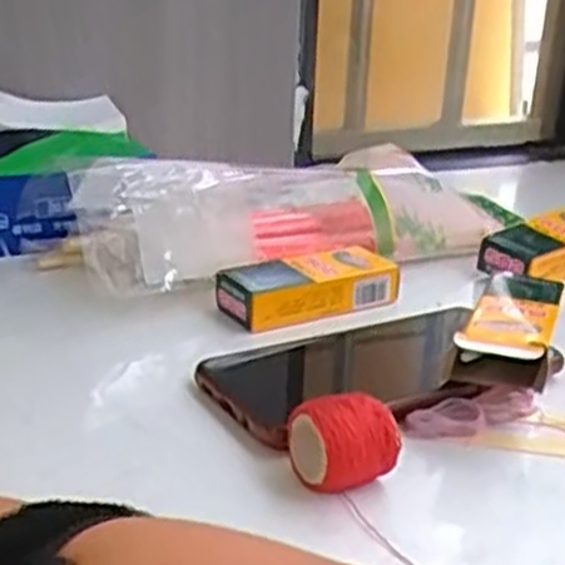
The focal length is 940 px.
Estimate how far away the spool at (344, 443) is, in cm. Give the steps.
Opposite edges: (287, 443), (401, 443)
Actual size ≈ 4.3 cm
Size in pixels = 401 − 287 = 114 px
Distance = focal length × actual size ÷ size in pixels = 940 × 4.3 ÷ 114 = 35.5 cm
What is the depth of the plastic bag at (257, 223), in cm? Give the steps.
Opposite edges: (76, 223), (503, 223)
Actual size ≈ 26.0 cm
Size in pixels = 503 − 76 = 427 px
Distance = focal length × actual size ÷ size in pixels = 940 × 26.0 ÷ 427 = 57.2 cm
